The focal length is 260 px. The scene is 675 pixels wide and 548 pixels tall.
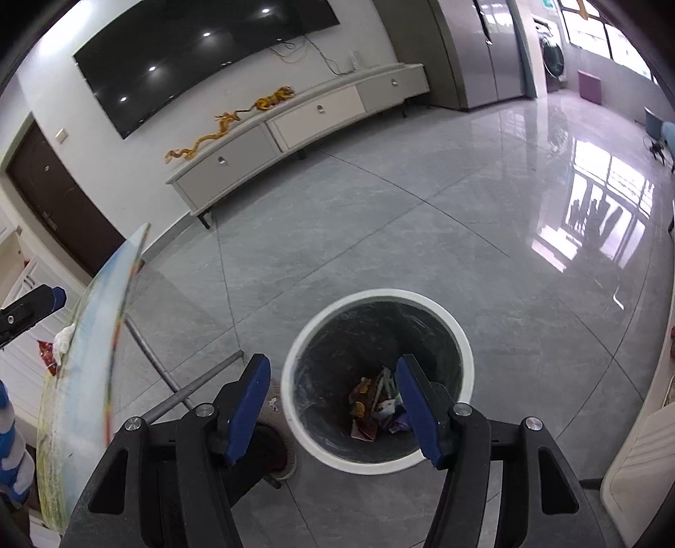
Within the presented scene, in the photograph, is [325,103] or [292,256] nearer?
[292,256]

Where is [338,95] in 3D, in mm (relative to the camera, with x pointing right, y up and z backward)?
(34, 1183, -1222)

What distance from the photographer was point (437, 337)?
353mm

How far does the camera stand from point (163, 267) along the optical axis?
1.40 metres

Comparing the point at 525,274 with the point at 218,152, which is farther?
the point at 218,152

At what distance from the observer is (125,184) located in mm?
1198

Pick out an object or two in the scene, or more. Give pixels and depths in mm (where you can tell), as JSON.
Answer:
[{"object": "red wrapper", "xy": [46, 354]}, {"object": "low TV cabinet", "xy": [295, 122], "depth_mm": 1250}, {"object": "white tissue", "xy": [65, 337]}]

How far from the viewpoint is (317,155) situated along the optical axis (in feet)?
4.82

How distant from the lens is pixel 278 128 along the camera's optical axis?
1237 mm

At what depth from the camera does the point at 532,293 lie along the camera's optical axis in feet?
1.76

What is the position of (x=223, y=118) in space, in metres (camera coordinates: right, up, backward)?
(-0.653, 1.042, -1.183)

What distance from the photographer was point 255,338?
775 mm

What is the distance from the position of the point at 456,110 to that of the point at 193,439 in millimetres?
2077

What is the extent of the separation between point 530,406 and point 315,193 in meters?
1.17

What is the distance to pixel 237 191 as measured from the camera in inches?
61.55

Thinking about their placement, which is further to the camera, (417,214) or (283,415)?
(417,214)

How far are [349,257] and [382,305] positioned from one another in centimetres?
47.0

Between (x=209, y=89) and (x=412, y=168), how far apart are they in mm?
1317
